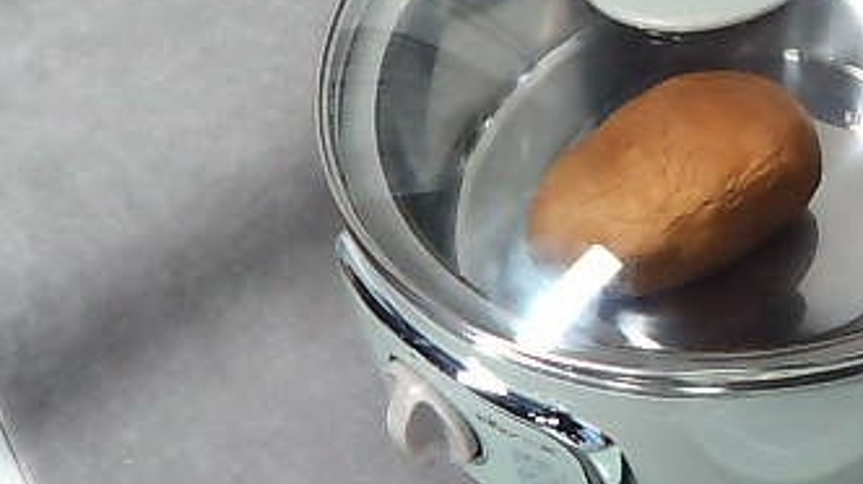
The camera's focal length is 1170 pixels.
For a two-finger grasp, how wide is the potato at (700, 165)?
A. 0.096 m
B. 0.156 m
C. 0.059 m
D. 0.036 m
C. 0.059 m
